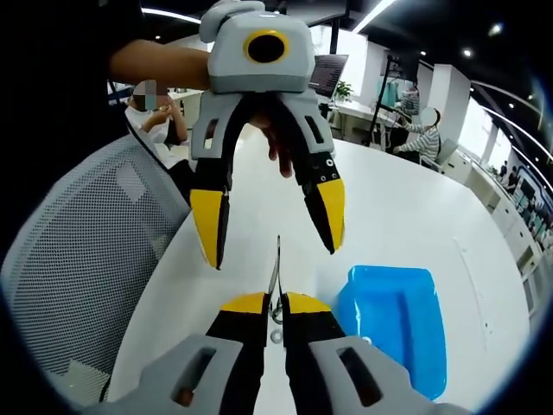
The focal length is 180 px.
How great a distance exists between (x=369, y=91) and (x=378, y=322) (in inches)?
168.31

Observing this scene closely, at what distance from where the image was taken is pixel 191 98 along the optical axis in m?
2.475

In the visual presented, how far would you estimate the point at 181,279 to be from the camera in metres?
0.190

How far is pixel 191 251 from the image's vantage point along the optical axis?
0.735 ft

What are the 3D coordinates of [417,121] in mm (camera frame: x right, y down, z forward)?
(1580, -1013, 1419)

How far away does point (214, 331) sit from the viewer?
60mm

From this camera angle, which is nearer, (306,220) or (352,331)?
(352,331)

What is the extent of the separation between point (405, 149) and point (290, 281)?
6.522 ft

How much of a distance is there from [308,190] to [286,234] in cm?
14.5

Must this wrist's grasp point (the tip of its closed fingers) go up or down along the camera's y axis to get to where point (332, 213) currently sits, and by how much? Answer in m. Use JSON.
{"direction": "up", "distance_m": 0.060}

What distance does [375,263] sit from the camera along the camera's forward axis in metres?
0.235

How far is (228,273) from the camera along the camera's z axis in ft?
0.681

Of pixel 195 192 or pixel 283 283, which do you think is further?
pixel 283 283

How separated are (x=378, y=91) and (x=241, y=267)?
1973 mm

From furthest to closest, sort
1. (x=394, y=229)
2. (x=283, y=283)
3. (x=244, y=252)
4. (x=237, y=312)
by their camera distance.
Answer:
(x=394, y=229), (x=244, y=252), (x=283, y=283), (x=237, y=312)

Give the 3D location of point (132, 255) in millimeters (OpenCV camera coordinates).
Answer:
(-198, 60, 185)

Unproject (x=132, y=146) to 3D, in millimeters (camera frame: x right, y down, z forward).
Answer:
(-205, -91, 186)

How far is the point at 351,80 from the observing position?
2941 mm

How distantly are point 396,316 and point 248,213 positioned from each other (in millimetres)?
267

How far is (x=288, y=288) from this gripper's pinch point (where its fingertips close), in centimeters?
8.1

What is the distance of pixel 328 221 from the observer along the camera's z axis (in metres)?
0.115

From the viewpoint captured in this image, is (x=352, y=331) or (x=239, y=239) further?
(x=239, y=239)

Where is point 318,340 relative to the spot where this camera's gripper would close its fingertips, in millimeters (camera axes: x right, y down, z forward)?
(12, -11, -68)

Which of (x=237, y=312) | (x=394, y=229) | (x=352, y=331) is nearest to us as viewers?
(x=237, y=312)

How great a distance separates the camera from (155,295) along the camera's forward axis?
0.167 m

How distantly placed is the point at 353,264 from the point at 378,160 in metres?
0.463

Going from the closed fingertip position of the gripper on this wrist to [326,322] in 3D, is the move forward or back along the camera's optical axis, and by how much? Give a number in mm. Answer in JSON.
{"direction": "back", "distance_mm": 55}
